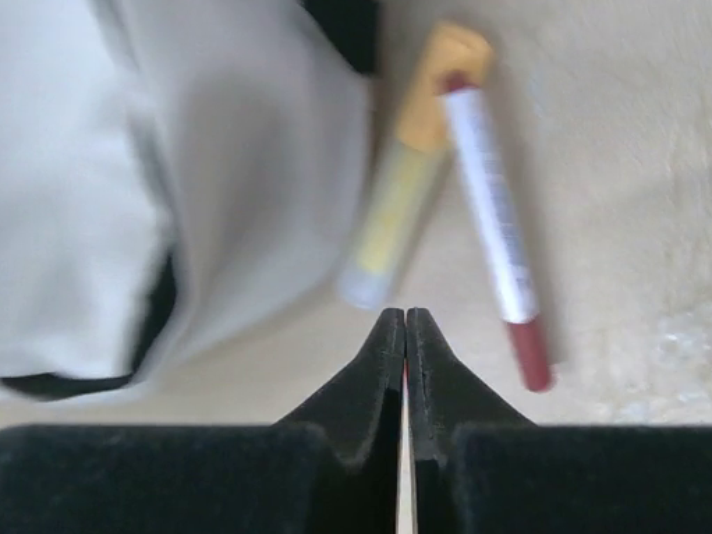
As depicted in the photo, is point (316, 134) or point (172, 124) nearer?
point (172, 124)

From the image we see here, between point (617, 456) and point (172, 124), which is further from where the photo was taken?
point (172, 124)

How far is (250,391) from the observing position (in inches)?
12.35

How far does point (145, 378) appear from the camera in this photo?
19.7 centimetres

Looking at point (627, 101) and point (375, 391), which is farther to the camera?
point (627, 101)

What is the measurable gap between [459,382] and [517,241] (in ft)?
0.477

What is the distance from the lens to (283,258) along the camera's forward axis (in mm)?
239

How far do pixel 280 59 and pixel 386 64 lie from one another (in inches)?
2.65

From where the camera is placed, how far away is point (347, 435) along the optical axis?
2.97 inches

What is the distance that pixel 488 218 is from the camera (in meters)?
0.224

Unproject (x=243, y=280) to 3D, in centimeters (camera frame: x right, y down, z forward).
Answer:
(-4.4, 0.5, 24.3)

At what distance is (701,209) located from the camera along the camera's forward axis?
0.658ft

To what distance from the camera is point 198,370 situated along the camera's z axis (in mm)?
325

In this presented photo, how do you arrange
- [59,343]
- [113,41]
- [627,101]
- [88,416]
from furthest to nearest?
[88,416] → [59,343] → [627,101] → [113,41]

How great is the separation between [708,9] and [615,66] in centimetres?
3.3

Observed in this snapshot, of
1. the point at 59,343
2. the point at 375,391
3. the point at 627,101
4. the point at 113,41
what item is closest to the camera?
the point at 375,391

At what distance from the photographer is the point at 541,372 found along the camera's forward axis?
0.237 meters

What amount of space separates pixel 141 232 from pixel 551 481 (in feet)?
0.539

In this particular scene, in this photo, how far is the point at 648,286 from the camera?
21.5 centimetres

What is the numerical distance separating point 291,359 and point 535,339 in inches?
4.74

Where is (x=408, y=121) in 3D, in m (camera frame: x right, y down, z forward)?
(0.020, -0.054, 0.225)

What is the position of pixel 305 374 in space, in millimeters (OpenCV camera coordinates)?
(-24, 52, 296)

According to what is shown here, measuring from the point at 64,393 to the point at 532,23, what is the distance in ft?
0.719
